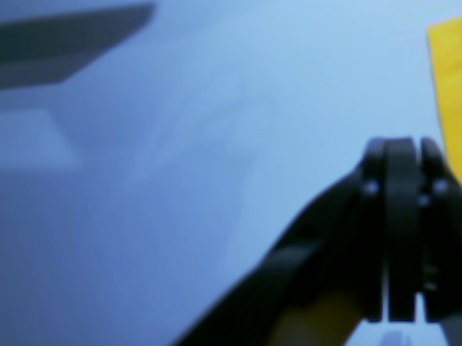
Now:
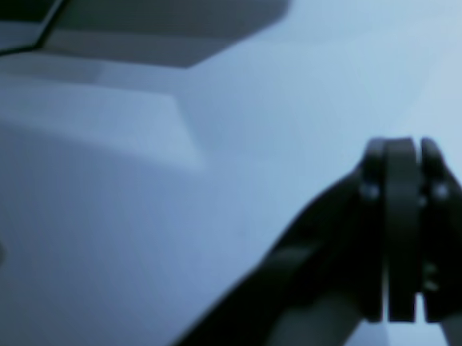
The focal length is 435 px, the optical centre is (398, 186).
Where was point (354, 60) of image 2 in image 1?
[210, 45]
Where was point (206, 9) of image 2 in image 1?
[78, 30]
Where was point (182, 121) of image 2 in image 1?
[56, 130]
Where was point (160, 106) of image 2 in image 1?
[35, 122]
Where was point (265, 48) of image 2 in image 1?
[132, 51]
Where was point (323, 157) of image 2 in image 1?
[184, 131]
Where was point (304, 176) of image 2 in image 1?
[167, 151]
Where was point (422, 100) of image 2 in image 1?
[267, 65]
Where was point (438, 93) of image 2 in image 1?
[280, 56]
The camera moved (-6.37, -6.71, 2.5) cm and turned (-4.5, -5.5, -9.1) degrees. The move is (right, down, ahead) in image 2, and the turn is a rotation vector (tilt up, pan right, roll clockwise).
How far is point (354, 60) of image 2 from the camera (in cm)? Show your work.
Match in image 1: (210, 45)
Lens distortion: small
Corrected for the turn = (210, 45) rotated by (4.5, 5.5, 9.1) degrees = (279, -13)
Disparity in x = 279 − 354 = -75 px
Pixels from centre = 279 − 398 = -119 px
Depth = (focal length × move right − pixels from centre × move ahead) / disparity = (435 × (-6.37) − (-119) × 2.5) / (-75) = (-2770.95 − (-297.5)) / (-75) = -2473.45 / (-75) = 33.0 cm
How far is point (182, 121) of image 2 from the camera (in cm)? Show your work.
Match in image 1: (56, 130)
Lens distortion: small
Corrected for the turn = (56, 130) rotated by (4.5, 5.5, 9.1) degrees = (129, 52)
Disparity in y = 52 − 121 = -69 px
Pixels from centre = 52 − 186 = -134 px
Depth = (focal length × move down − pixels from centre × move ahead) / disparity = (435 × (-6.71) − (-134) × 2.5) / (-69) = (-2918.85 − (-335)) / (-69) = -2583.85 / (-69) = 37.4 cm
